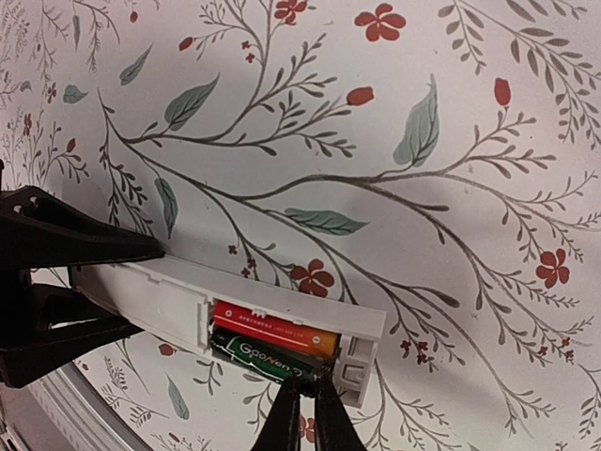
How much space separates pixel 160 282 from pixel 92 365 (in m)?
0.14

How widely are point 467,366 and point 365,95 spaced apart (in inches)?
4.11

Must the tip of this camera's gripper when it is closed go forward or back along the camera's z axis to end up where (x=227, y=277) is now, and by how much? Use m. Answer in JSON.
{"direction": "forward", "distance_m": 0.026}

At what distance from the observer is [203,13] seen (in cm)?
11.7

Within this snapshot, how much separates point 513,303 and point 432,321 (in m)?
0.03

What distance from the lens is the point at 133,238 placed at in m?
0.12

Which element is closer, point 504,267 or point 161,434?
point 504,267

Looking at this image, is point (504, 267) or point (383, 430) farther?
point (383, 430)

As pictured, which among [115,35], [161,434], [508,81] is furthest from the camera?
[161,434]

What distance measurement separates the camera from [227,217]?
12.4 cm

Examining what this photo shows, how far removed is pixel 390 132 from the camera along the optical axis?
10.0 centimetres

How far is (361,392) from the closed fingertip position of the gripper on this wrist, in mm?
18

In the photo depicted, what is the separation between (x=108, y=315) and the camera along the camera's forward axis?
0.13 m

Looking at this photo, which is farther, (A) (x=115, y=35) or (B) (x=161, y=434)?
(B) (x=161, y=434)

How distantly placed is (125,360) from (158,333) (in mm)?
79

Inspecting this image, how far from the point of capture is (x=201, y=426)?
148 mm

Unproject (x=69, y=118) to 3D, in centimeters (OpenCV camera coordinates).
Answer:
(-14.4, -6.5, 15.5)

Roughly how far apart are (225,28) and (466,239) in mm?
124

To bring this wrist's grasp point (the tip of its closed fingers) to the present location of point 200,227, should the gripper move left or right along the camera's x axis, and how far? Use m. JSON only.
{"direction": "left", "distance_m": 0.044}

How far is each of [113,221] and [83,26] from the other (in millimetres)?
134

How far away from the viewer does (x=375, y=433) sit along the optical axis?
115mm

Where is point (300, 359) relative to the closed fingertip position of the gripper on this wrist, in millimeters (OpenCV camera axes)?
(-2, -9, 4)

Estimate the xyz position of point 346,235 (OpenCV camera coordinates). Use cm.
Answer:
(1.5, 0.4, 10.9)

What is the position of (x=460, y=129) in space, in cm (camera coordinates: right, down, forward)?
(5.2, -3.1, 9.3)

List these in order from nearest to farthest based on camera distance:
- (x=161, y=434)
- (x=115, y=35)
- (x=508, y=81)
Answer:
(x=508, y=81)
(x=115, y=35)
(x=161, y=434)

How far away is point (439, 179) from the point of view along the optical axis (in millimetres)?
97

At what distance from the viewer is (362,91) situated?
102 millimetres
